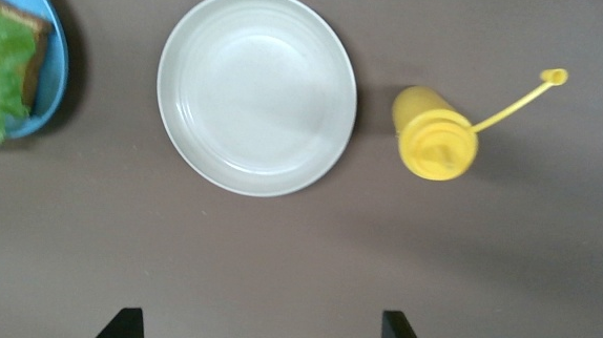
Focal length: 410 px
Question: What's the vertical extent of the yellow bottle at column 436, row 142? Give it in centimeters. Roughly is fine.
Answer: About 15 cm.

